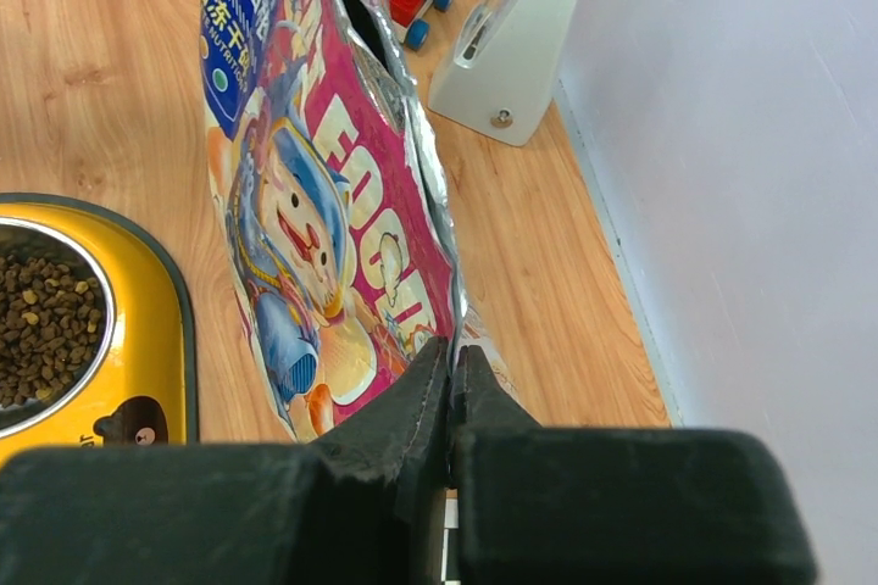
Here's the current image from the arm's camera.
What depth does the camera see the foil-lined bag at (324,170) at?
roughly 17.7 cm
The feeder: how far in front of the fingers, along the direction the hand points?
roughly 6.9 cm
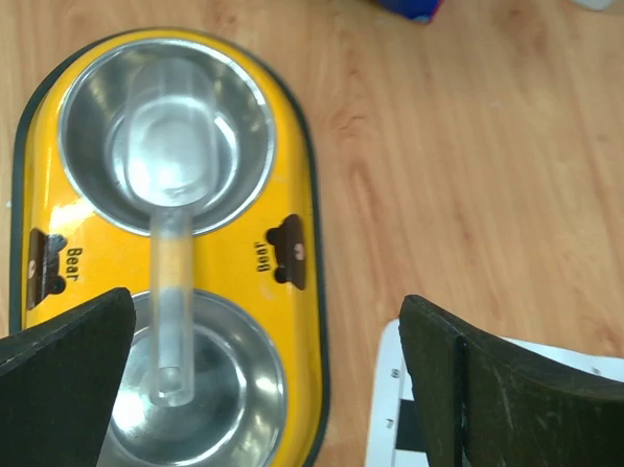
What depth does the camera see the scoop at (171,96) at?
roughly 33.1 cm
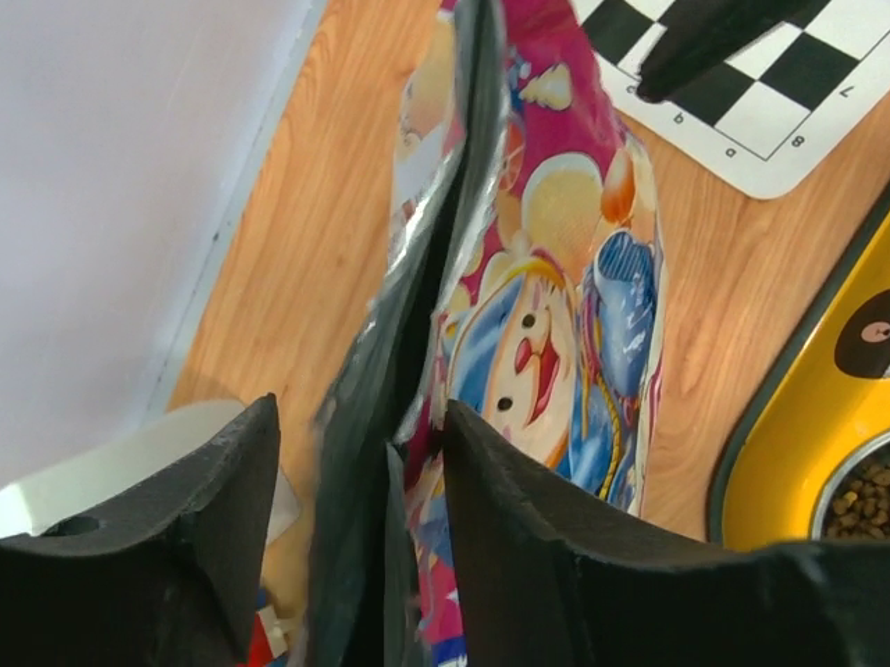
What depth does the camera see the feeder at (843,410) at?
roughly 30.2 cm
